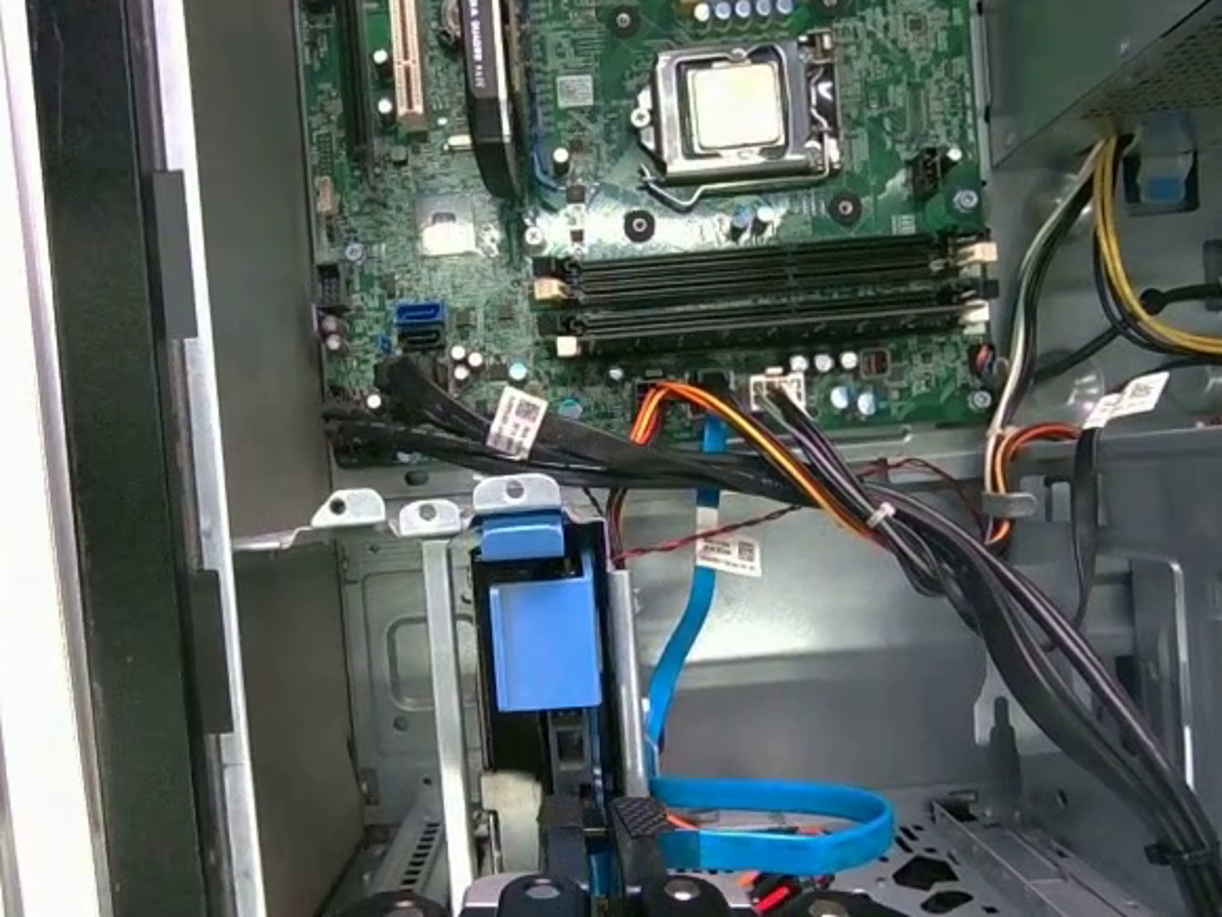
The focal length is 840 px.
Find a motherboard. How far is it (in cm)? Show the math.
Location: (579, 200)
Opposite edges: (314, 215), (983, 215)
Size in pixels = 983 - 314 = 669 px
True size ~ 24.5 cm
Distance = focal length * true size / size in pixels = 840 * 24.5 / 669 = 30.8 cm
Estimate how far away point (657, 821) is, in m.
0.149
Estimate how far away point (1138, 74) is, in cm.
24.3
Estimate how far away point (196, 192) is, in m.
0.160
